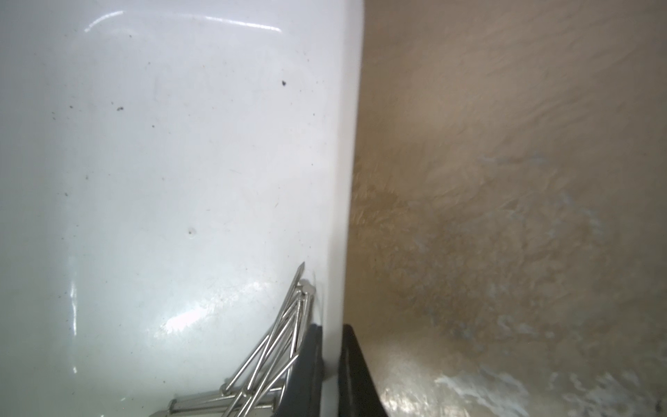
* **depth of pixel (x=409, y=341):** 12 cm
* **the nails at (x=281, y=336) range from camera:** 13 cm
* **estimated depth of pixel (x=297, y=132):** 13 cm
